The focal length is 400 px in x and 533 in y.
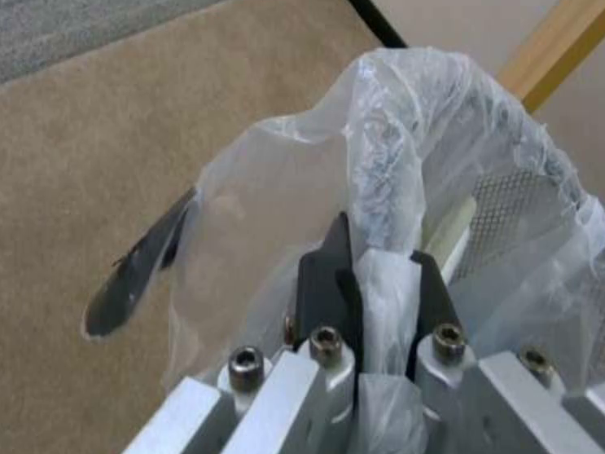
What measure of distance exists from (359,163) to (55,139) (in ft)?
1.749

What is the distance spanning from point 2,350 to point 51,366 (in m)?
0.044

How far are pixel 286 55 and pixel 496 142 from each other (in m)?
0.783

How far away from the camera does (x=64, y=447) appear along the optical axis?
0.387 metres

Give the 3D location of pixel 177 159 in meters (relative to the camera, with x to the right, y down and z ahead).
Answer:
(-0.189, -0.077, 0.617)

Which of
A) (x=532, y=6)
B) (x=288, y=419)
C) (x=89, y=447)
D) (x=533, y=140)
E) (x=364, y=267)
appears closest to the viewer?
(x=288, y=419)

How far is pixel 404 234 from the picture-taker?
11.8 cm

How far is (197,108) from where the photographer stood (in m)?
0.687

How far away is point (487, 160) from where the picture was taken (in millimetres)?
178

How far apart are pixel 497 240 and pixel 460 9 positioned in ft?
3.498

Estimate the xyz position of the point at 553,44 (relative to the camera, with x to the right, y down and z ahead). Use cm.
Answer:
(38.7, -21.1, 59.0)

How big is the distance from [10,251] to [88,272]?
7.7 centimetres

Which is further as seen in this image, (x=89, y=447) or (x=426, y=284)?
(x=89, y=447)

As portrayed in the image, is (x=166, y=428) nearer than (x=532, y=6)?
Yes

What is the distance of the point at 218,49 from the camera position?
0.789 m

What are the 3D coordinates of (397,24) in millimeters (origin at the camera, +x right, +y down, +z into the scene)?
(287, -452, 1180)

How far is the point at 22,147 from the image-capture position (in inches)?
19.78

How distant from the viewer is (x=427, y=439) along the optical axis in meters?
0.093

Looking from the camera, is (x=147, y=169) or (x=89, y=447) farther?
(x=147, y=169)

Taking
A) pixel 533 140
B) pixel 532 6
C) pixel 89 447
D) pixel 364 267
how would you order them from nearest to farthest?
1. pixel 364 267
2. pixel 533 140
3. pixel 89 447
4. pixel 532 6

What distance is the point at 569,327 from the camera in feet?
0.644

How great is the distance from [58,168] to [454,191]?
0.507 meters

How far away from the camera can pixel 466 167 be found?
0.176 meters
